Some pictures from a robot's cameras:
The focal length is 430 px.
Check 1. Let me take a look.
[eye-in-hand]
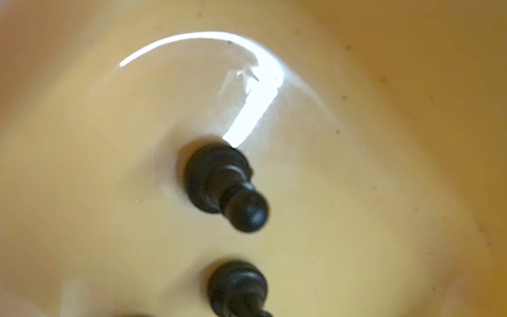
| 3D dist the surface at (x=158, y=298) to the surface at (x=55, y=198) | 39 mm |
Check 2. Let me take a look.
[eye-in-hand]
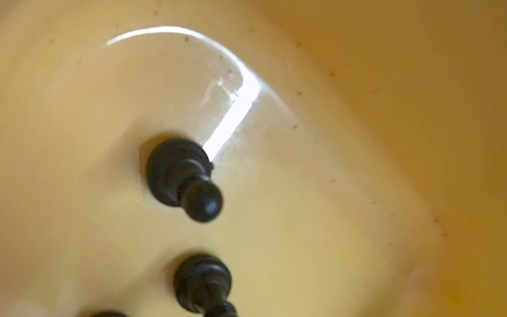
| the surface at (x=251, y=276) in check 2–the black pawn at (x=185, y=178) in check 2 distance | 44 mm |
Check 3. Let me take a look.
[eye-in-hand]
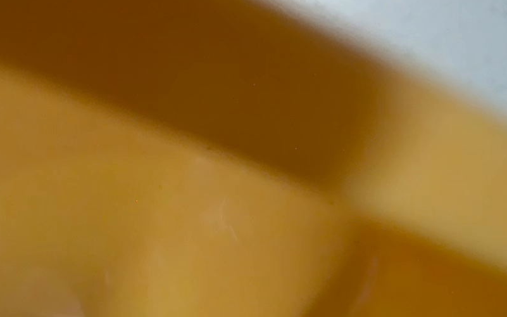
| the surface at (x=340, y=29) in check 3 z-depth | 90 mm |
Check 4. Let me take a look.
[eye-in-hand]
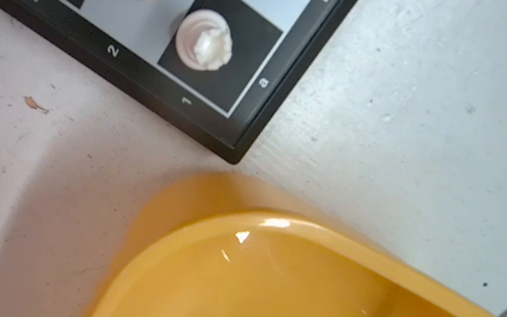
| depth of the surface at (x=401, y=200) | 213 mm |
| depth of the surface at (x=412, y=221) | 218 mm |
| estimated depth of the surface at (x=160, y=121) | 173 mm |
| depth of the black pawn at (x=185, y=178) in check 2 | 93 mm |
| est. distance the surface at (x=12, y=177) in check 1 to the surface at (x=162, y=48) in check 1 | 42 mm |
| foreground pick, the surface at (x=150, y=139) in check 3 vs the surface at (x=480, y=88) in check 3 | the surface at (x=150, y=139) in check 3 |
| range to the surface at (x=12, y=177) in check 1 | 83 mm |
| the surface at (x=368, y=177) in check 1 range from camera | 123 mm |
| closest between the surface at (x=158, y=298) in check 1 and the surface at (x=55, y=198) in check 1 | the surface at (x=55, y=198) in check 1 |
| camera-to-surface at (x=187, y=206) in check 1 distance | 104 mm |
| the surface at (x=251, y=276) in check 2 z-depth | 125 mm |
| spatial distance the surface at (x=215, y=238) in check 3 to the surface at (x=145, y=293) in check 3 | 21 mm |
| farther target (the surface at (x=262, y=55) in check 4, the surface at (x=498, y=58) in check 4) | the surface at (x=498, y=58) in check 4 |
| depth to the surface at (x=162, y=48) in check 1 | 89 mm |
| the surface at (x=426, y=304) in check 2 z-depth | 149 mm |
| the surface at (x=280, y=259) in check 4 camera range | 204 mm |
